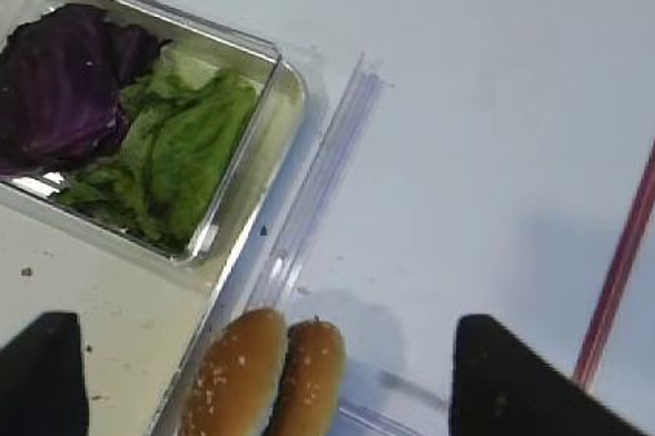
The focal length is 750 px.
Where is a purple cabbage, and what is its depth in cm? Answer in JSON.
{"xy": [47, 113], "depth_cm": 43.8}
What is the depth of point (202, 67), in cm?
47.3
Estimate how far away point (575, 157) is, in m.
0.436
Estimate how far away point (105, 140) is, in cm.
43.7
